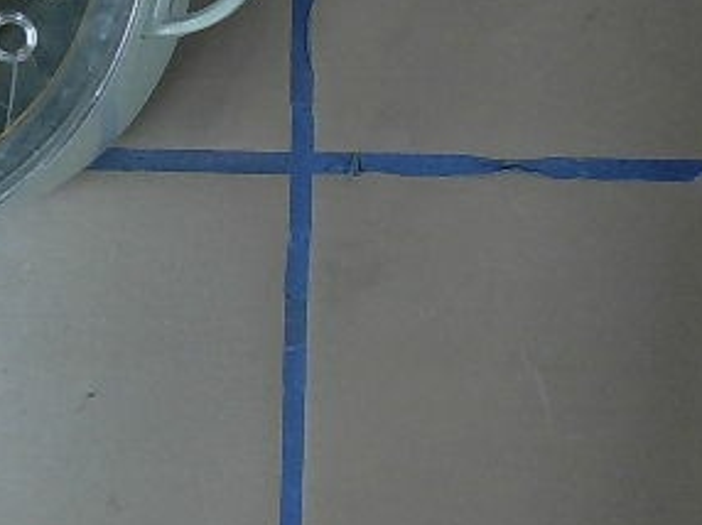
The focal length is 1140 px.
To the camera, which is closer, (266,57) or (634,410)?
(266,57)

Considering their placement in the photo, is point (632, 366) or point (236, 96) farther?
point (632, 366)

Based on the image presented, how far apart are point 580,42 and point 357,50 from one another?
0.096 meters

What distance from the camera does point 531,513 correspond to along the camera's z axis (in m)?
0.539

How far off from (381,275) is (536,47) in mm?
120

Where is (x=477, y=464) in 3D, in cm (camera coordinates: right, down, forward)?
(5.7, 9.2, 53.3)

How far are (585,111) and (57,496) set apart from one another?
296 mm

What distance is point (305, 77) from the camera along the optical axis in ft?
1.622

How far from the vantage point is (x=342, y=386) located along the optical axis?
0.523 m

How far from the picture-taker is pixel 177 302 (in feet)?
1.679

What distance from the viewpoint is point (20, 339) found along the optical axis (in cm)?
51.2

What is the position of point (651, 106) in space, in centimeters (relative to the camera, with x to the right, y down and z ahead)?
(13.0, -6.8, 50.4)

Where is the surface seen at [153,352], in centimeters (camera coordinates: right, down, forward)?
(-9.0, 4.1, 51.6)

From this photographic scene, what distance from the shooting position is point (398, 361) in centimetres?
52.2

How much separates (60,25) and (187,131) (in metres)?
0.132

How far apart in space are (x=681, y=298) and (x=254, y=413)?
0.198 meters

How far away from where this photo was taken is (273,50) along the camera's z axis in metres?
0.492

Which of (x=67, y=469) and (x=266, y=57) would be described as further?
(x=67, y=469)

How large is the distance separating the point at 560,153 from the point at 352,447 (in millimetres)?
163

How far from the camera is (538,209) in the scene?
1.676ft

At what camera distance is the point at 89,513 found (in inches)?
20.85
